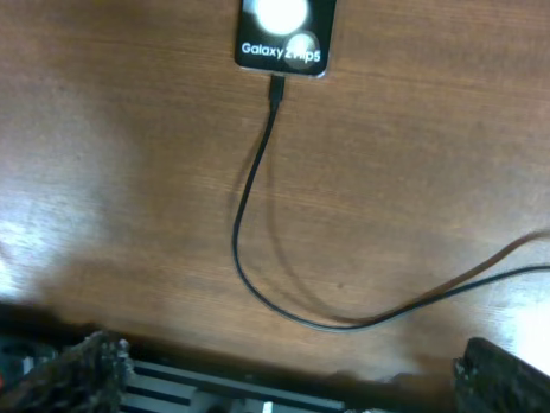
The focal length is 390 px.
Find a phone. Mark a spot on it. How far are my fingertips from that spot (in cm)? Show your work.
Where the fingertips would meet: at (294, 354), depth ≈ 9.5 cm
Phone: at (283, 35), depth ≈ 28.6 cm
Forward = object depth - fingertip depth = 28.6 - 9.5 = 19.1 cm
Right of the fingertips ≈ -0.8 cm
Down from the fingertips ≈ -16.7 cm
Total distance = √(forward² + right² + down²) = √(19.1² + (-0.8)² + (-16.7)²) = 25.4 cm
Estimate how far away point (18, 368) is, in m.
0.336
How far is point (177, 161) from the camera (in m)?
0.319
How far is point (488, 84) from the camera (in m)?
0.275
